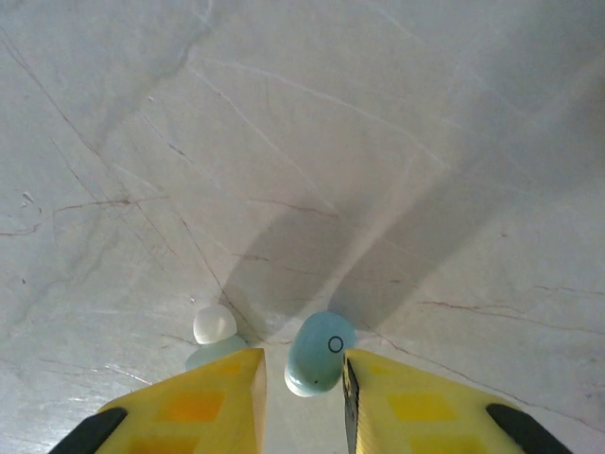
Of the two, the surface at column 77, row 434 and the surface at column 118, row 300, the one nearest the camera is the surface at column 77, row 434.
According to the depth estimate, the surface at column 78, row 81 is 101 mm from the camera.
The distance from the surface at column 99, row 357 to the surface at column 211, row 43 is 109 mm.
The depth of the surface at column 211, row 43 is 91 mm.
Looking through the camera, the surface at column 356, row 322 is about 105 mm away.
